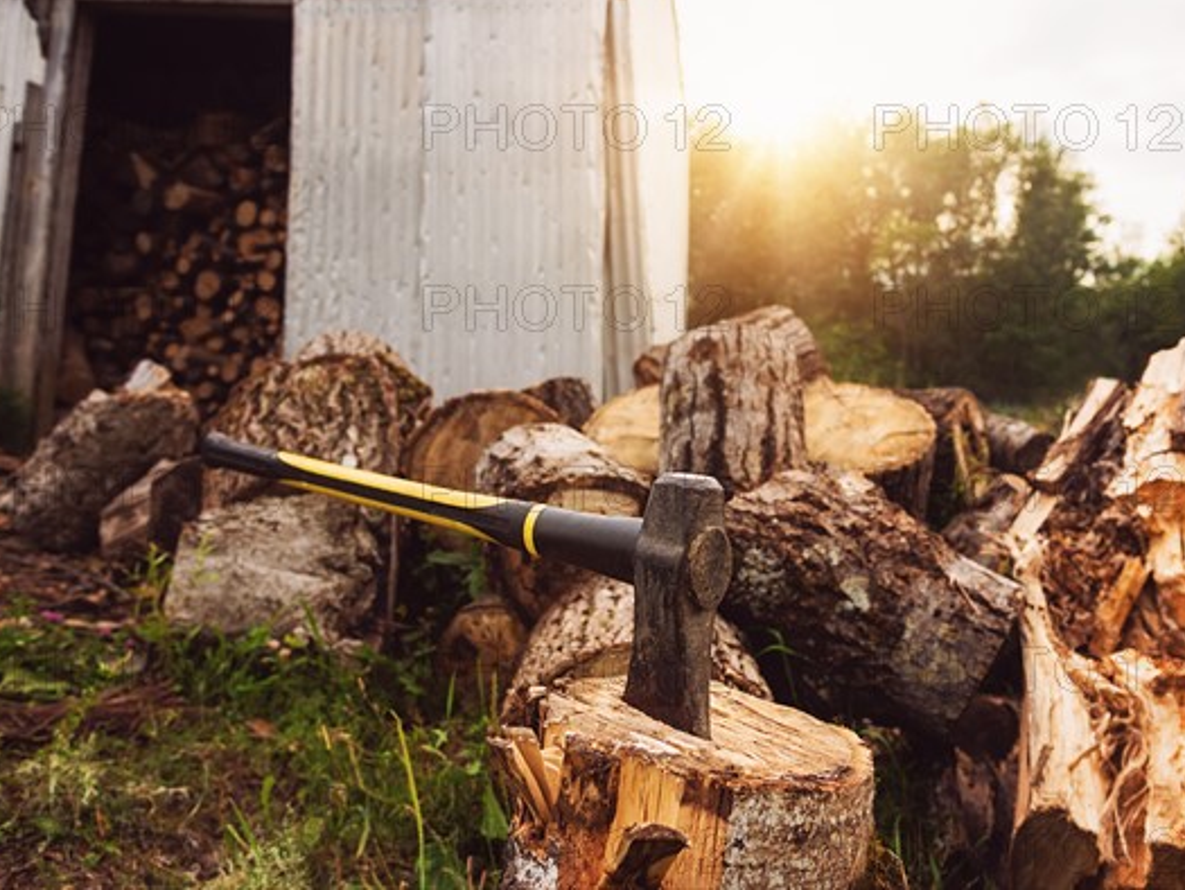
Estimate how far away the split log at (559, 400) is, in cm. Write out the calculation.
Edge pixels: (530, 387), (581, 428)
Real size ≈ 29.9 cm
Size in pixels = √((581 - 530)² + (428 - 387)²) = 65 px
Focal length ≈ 900 px
Depth = focal length × real size / size in pixels = 900 × 29.9 / 65 = 414.0 cm
